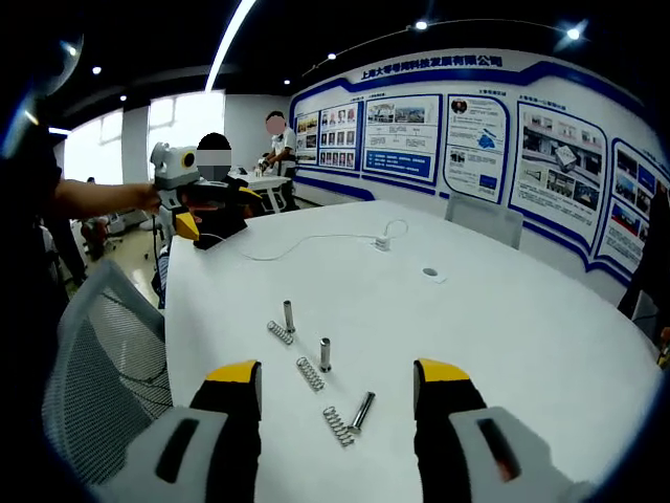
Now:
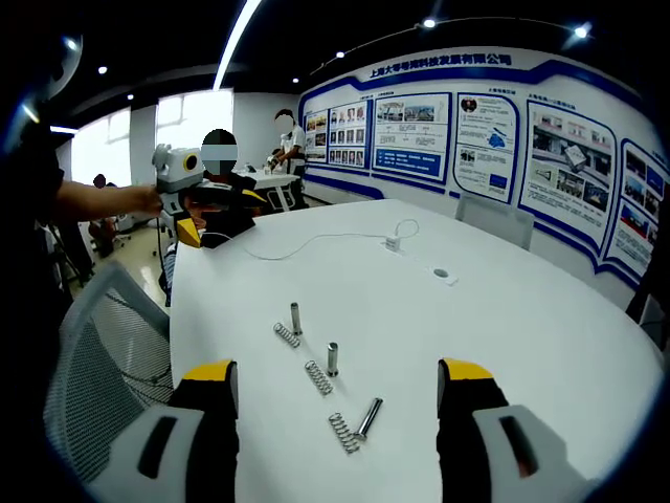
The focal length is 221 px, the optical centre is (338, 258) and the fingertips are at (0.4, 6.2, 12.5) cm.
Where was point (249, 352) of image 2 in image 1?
[244, 350]
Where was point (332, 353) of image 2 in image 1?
[325, 348]
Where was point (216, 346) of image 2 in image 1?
[211, 345]
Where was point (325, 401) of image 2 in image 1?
[317, 397]
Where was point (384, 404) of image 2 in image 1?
[377, 398]
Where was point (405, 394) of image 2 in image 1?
[396, 389]
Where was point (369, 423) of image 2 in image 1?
[362, 417]
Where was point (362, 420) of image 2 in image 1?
[356, 414]
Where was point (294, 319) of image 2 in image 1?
[287, 316]
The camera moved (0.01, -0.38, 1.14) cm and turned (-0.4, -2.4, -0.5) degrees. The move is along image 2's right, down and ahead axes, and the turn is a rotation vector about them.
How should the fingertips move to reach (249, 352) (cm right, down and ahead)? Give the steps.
Same point in image 1: (244, 350)
Lens distortion: too large to triangulate
Depth by eye ~ 29.0 cm
Right of the camera ~ -13.3 cm
Down from the camera ~ 14.0 cm
Offset = (right, down, depth) - fingertips = (-13.3, 14.0, 29.0) - (0.4, 6.2, 12.5) = (-13.7, 7.8, 16.5) cm
Is that point where the fingertips would close? no
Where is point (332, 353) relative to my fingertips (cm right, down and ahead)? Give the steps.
Same point in image 1: (325, 348)
Lens distortion: small
Corrected for the turn = (325, 348) rotated by (0.4, 2.4, 0.5) degrees = (334, 346)
Disparity in y = 346 - 353 = -7 px, too small to triangulate
Depth by eye ~ 24.5 cm
Right of the camera ~ -0.8 cm
Down from the camera ~ 11.2 cm
Offset = (right, down, depth) - fingertips = (-0.8, 11.2, 24.5) - (0.4, 6.2, 12.5) = (-1.2, 5.0, 12.0) cm
Is that point where the fingertips would close? no
